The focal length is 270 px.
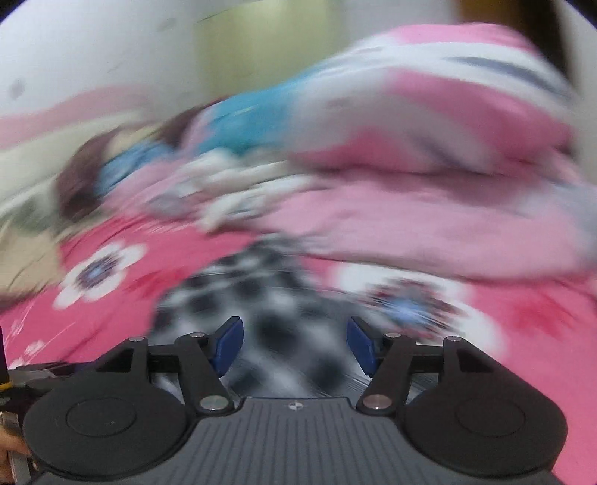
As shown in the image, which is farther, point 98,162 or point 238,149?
point 98,162

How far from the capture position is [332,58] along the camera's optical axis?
20.08 inches

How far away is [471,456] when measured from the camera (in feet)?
0.116

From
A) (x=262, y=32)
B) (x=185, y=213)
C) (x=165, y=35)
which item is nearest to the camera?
(x=185, y=213)

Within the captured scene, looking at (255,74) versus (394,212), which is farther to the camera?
(255,74)

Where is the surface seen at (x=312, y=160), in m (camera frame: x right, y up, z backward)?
(0.036, 0.211, -0.605)

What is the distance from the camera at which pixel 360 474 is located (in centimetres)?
3.6

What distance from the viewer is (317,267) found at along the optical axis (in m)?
0.420

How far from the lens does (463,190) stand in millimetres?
441

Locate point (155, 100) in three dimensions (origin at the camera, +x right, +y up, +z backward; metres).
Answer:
(-0.844, 0.921, -1.324)

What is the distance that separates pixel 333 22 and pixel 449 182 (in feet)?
5.751

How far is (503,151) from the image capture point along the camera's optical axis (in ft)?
1.199

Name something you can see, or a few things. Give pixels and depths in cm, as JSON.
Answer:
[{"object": "plaid garment", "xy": [261, 299], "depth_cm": 30.3}]

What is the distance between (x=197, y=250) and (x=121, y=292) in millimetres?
173

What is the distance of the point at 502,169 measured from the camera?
1.306 ft

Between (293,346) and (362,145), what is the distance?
0.419 meters

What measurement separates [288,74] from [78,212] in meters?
1.640

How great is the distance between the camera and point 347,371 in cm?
24.8
